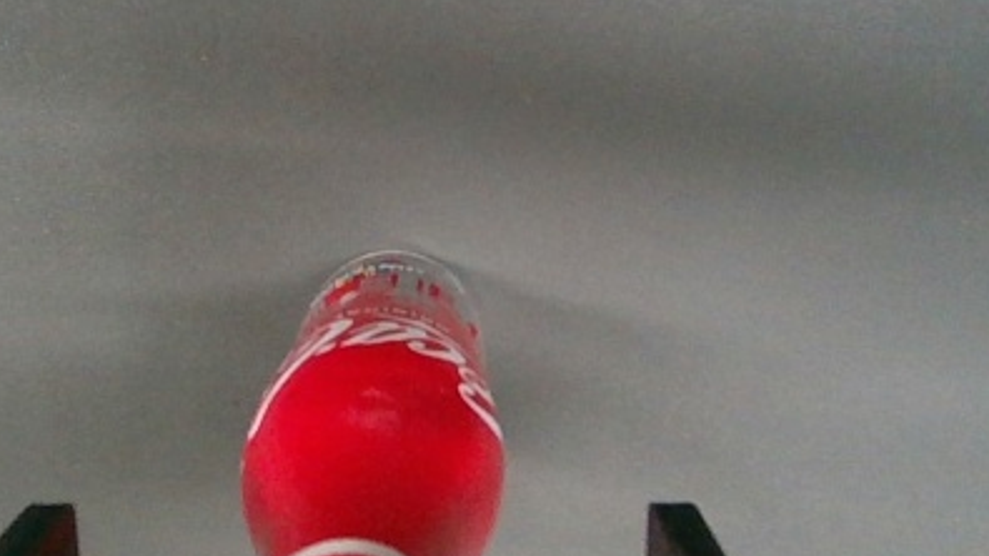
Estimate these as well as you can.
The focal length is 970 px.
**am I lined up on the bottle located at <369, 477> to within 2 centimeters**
yes

